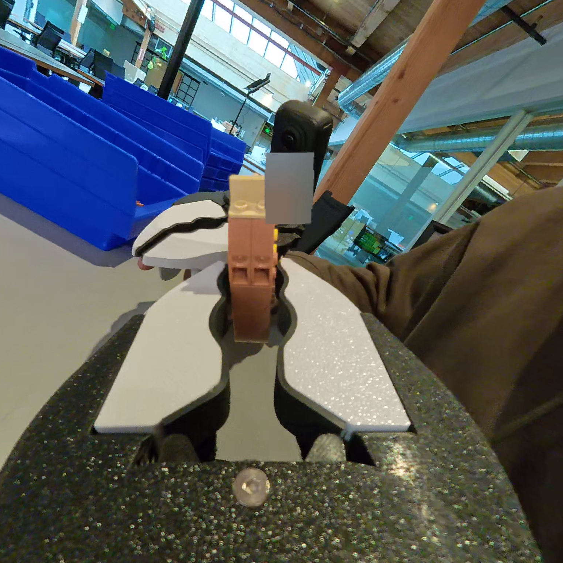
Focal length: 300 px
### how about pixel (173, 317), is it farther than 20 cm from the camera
Nope.

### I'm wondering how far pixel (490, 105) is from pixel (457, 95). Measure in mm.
707 mm.

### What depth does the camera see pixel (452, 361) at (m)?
0.302 m.

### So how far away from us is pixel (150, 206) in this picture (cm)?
32.0 cm.

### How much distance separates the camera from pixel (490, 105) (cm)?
306.3 cm.

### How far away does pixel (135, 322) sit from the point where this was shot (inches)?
3.4 in.

